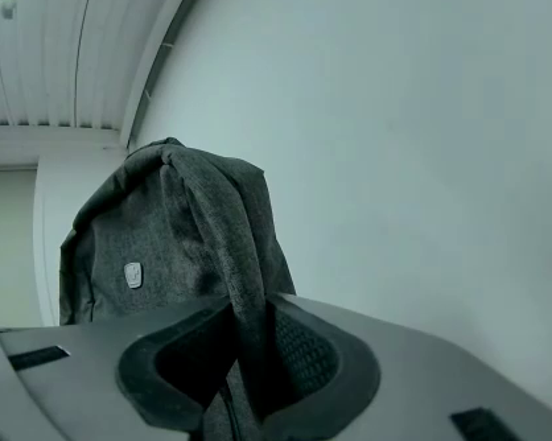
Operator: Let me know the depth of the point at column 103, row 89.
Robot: About 1218 mm from the camera.
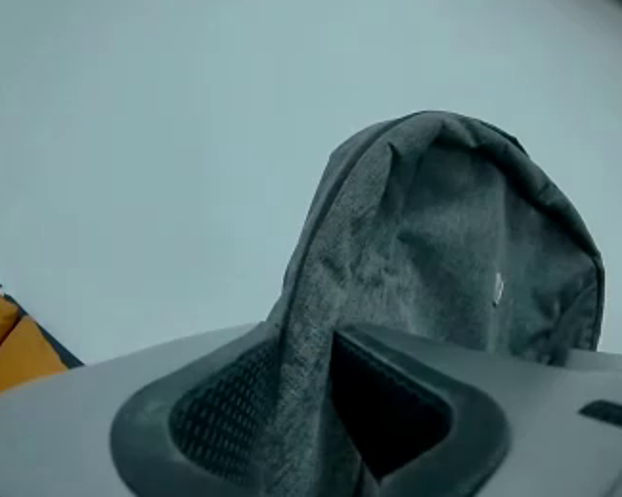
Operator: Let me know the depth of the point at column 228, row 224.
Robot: About 638 mm from the camera.
